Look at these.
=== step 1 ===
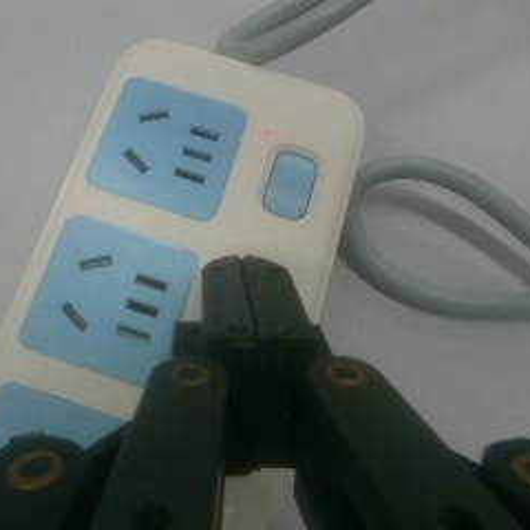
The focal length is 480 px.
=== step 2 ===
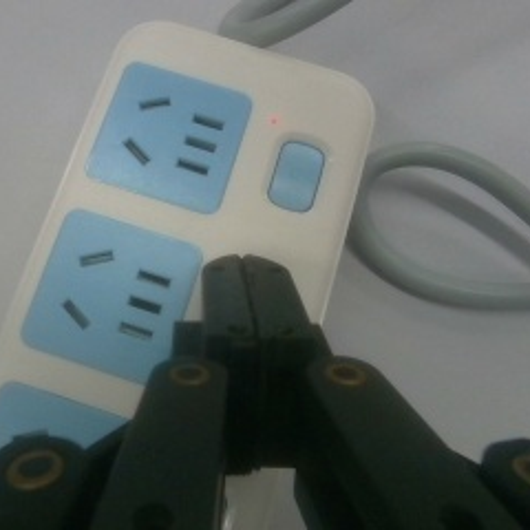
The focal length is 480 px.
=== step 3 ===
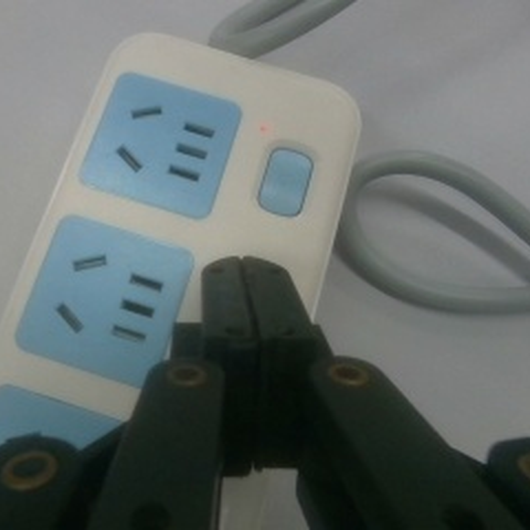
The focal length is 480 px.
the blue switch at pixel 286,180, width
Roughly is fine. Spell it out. twelve millimetres
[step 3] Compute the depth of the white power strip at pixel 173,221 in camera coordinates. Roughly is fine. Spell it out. one hundred eighteen millimetres
